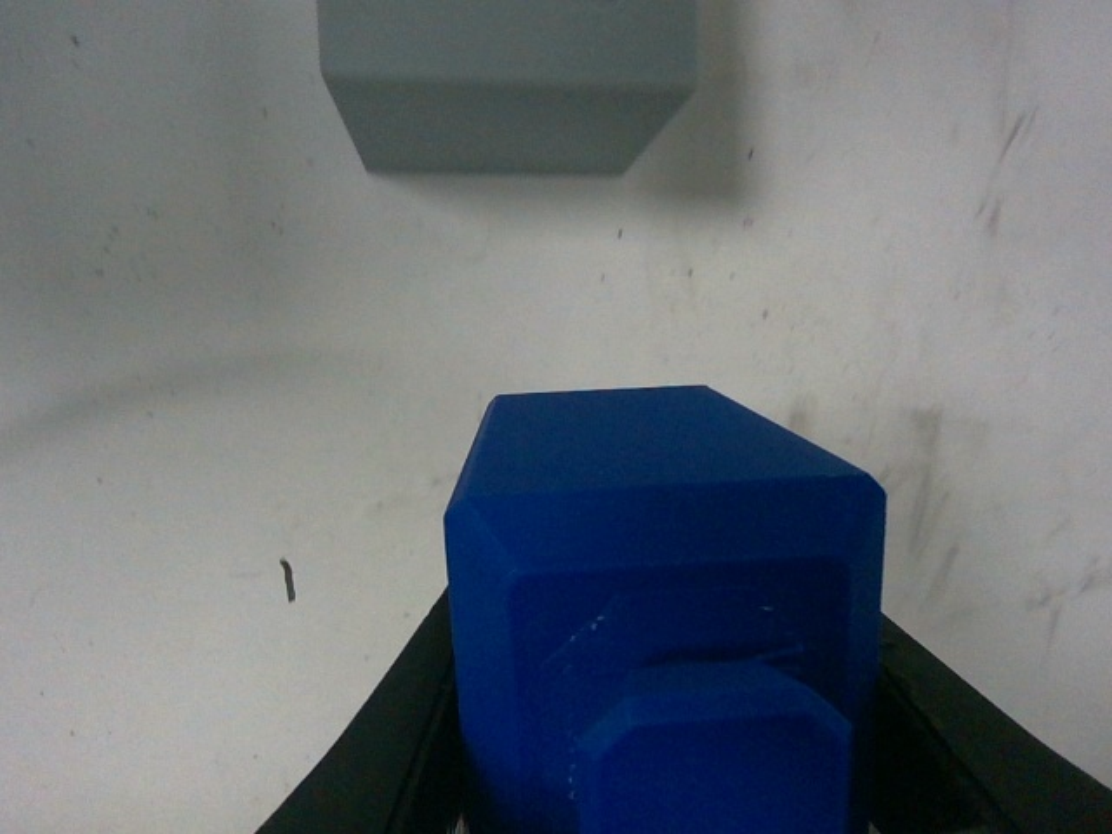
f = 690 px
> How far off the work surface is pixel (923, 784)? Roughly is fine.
About 184 mm
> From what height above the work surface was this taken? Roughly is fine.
About 243 mm
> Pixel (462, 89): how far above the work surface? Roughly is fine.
About 72 mm
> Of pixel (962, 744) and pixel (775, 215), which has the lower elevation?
Pixel (775, 215)
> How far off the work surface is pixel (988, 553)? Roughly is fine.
About 0 mm
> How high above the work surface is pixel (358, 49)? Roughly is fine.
About 75 mm
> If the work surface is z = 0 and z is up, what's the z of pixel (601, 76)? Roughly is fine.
About 76 mm
